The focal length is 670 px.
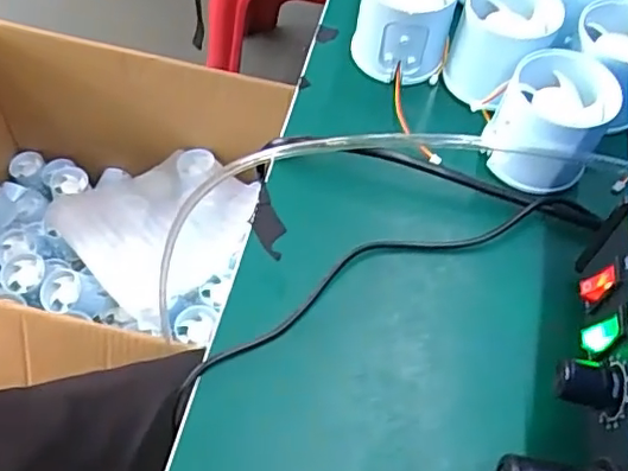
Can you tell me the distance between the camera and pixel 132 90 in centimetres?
87.1

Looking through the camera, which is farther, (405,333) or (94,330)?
(94,330)

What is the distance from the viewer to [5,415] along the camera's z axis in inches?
17.53

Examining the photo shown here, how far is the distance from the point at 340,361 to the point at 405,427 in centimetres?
3.9

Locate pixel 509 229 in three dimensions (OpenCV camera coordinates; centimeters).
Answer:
(9.8, -0.3, 33.5)

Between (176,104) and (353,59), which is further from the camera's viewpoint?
(176,104)

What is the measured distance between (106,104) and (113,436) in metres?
0.574

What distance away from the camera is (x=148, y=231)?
838 millimetres

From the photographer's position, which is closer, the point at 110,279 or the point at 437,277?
the point at 437,277

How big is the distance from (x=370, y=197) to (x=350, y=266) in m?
0.040

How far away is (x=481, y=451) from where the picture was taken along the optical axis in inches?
10.97

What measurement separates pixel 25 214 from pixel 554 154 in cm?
86.6

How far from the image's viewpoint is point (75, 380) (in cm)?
50.7

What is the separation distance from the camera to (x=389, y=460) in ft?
0.909

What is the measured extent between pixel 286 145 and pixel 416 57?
0.093 meters

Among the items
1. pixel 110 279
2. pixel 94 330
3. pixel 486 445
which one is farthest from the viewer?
pixel 110 279

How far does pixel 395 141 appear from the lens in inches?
13.07

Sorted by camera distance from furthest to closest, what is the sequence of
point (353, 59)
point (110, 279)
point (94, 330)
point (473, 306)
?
point (110, 279), point (94, 330), point (353, 59), point (473, 306)

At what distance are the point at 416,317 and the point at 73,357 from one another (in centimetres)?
42.7

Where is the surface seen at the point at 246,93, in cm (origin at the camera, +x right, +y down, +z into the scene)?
(-8.6, -18.1, 84.3)

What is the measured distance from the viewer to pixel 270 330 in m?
0.299

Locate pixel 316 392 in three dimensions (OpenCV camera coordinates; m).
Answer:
(0.001, 0.067, 0.290)

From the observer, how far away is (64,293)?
767mm
